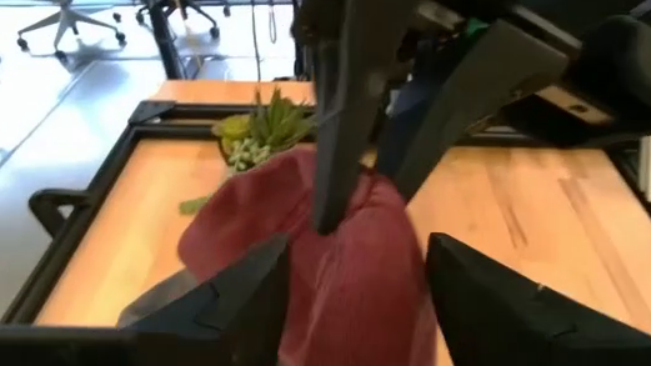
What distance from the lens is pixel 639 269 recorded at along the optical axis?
18.00 inches

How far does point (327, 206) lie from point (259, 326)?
2.08 inches

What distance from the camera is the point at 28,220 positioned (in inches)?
65.28

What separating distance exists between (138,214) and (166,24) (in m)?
1.83

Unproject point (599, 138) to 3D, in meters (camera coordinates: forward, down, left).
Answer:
(0.171, -0.019, -0.115)

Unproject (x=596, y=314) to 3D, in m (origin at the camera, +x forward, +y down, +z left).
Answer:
(0.064, 0.021, -0.043)

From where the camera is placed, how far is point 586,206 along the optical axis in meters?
0.53

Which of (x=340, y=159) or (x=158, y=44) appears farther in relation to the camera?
(x=158, y=44)

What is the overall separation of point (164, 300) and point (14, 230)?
1.72 m

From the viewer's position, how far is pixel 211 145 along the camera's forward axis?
617 millimetres

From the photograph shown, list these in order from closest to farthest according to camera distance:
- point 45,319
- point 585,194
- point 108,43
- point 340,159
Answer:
1. point 340,159
2. point 45,319
3. point 585,194
4. point 108,43

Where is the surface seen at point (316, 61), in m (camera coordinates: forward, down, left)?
(0.159, -0.048, 0.004)

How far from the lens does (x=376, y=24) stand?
0.12 meters

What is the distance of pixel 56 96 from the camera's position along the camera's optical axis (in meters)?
2.33

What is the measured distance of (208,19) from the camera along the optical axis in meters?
2.92

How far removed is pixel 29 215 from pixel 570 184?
194.4 centimetres

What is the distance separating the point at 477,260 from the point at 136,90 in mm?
2619

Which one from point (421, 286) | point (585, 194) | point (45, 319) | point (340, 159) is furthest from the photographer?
point (585, 194)

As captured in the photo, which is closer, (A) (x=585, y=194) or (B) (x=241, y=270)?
(B) (x=241, y=270)

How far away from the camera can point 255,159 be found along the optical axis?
0.49 meters

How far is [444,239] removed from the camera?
0.324 ft

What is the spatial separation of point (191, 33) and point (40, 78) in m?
0.99

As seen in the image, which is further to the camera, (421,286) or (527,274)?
(527,274)
